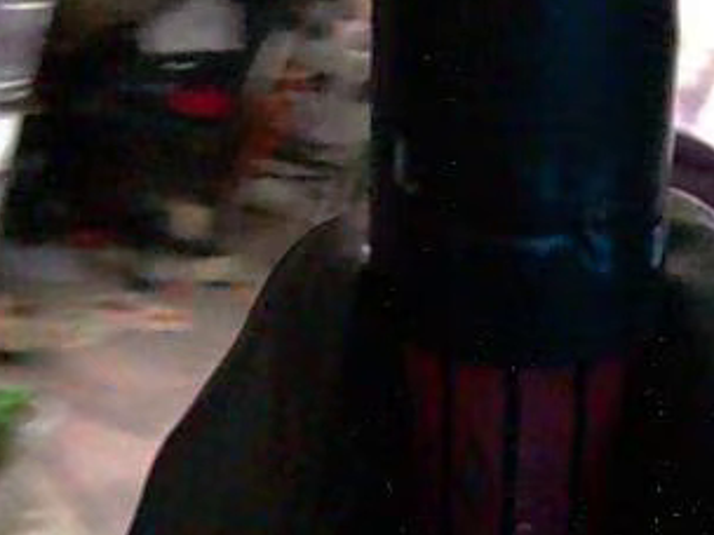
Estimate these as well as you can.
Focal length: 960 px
3.7 centimetres: is point <555, 432> farther than that from the camera?
Answer: Yep.
In this picture, how far from the camera is point <487, 393>? [cm] No need to be exact. Spell it out.
Answer: Seven centimetres.
distance camera point <517, 477>
[cm] No need to be exact. Spell it out.
Answer: Seven centimetres.
